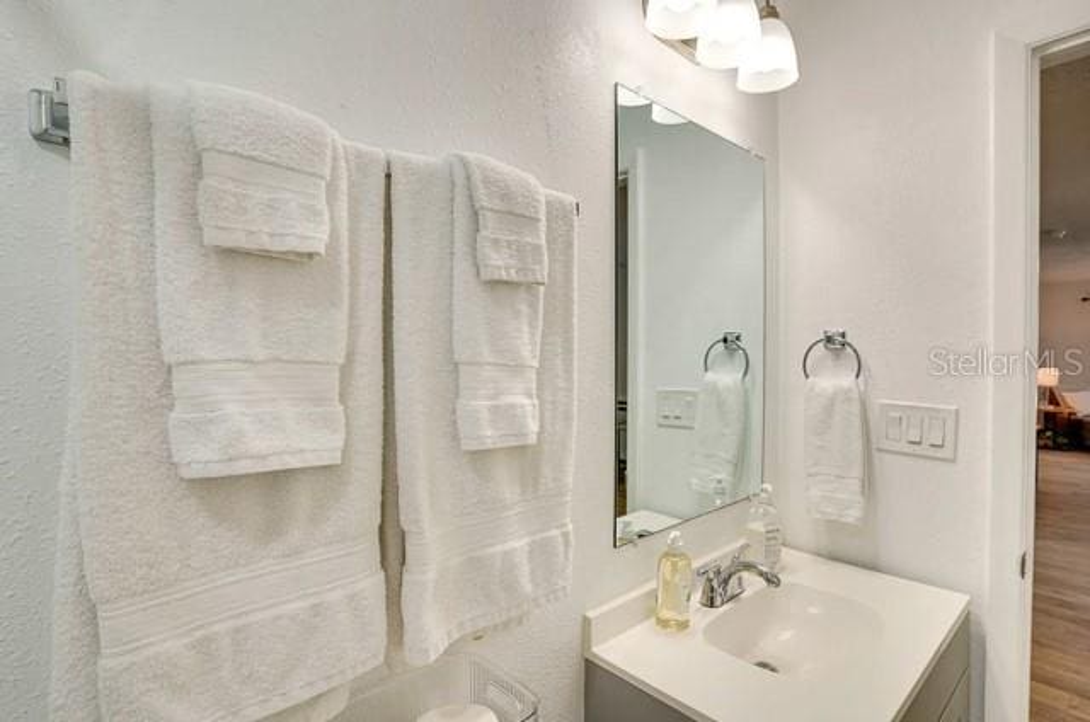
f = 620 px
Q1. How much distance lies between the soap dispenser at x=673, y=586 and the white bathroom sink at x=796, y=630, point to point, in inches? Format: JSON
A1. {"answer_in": 13.9}

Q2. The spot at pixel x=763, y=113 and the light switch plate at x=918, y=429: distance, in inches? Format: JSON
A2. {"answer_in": 30.6}

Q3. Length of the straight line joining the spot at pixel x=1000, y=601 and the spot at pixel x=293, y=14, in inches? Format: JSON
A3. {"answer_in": 59.5}

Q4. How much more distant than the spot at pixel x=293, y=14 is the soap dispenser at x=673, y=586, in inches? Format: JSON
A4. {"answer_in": 13.8}

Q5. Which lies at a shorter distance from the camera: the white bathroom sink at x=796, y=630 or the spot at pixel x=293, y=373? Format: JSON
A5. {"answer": "spot at pixel x=293, y=373"}

